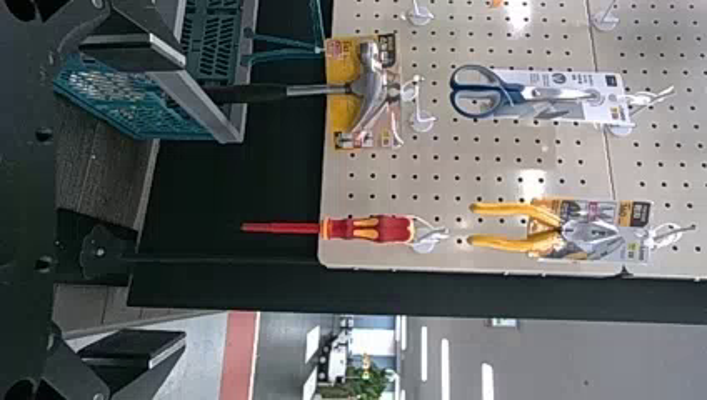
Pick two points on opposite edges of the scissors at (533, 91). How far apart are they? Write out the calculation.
Real size ≈ 15.9 cm
Endpoints: (452, 91), (584, 91)
Size in pixels = 584 - 452 = 132 px
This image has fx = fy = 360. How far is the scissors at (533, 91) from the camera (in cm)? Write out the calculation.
Distance = focal length · real size / size in pixels = 360 · 15.9 / 132 = 43.4 cm
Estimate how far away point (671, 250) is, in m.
0.47
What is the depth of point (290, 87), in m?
0.44
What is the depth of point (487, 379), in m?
1.49
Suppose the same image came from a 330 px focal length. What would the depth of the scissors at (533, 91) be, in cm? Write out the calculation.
Distance = focal length · real size / size in pixels = 330 · 15.9 / 132 = 39.8 cm
